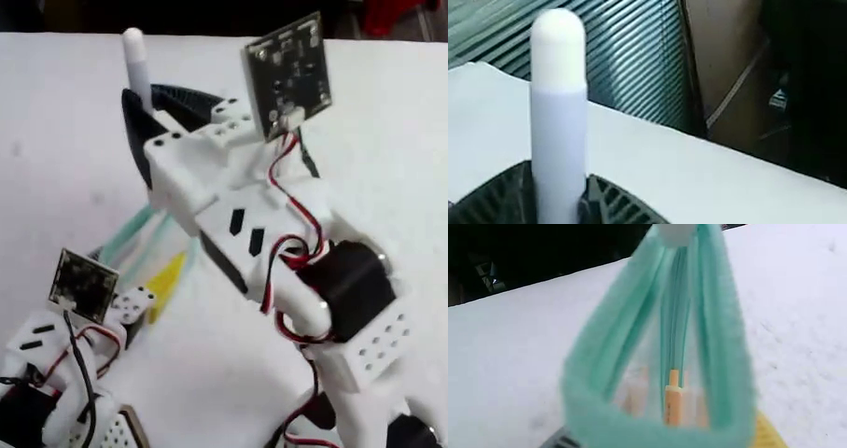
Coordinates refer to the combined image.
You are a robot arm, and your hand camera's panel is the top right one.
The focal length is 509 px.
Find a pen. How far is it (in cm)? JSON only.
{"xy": [556, 123], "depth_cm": 12.7}
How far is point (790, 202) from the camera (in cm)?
48.0
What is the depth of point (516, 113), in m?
0.658
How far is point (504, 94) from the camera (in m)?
0.699
